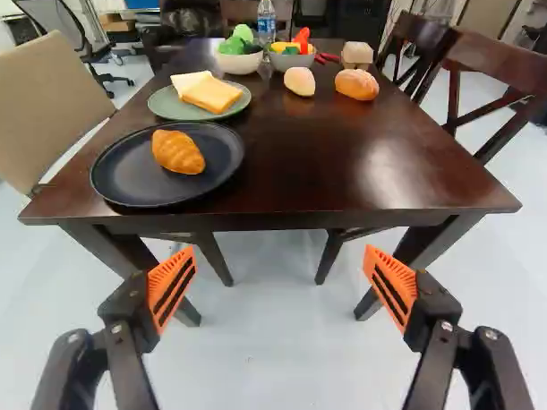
When the spot at (126,89) and the spot at (471,383) are compared by camera distance, the farther is the spot at (126,89).
Straight-line distance, the spot at (356,316) to the spot at (126,89): 310.4 centimetres.
The camera is separated from the spot at (192,138) by 43.0 centimetres.
The depth of the spot at (98,64) is 308.0 centimetres.
